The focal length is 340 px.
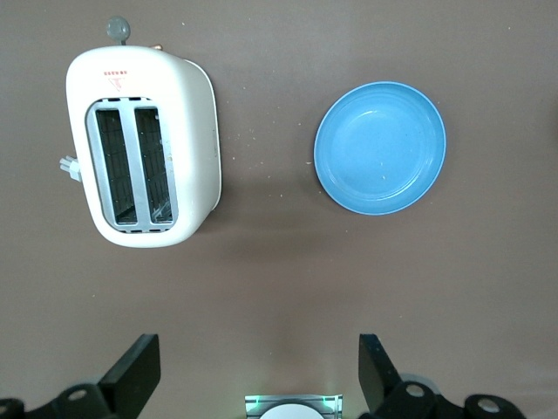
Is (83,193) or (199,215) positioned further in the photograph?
(83,193)

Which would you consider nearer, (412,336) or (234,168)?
(234,168)

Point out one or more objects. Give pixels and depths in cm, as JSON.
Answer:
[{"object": "white toaster", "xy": [144, 147], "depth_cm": 37.9}, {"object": "blue plate", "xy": [380, 147], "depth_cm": 52.3}]

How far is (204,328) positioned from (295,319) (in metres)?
0.17

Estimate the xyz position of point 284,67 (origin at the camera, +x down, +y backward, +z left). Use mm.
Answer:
(-212, -491, -4)

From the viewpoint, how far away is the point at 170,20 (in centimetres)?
47.1

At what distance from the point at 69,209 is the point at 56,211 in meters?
0.02

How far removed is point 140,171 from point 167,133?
5.6 centimetres

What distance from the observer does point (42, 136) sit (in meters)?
0.52

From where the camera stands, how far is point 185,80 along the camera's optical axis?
1.199ft

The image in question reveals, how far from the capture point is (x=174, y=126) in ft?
1.17

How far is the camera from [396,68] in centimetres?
49.2

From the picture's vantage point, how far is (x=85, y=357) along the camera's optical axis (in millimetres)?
642

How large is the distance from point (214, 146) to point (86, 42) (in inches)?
9.32

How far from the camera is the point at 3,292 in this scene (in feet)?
1.96

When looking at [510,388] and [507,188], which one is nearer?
[507,188]

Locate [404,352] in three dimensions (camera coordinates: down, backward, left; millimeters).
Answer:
(266, -644, -234)

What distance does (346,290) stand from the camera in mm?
603
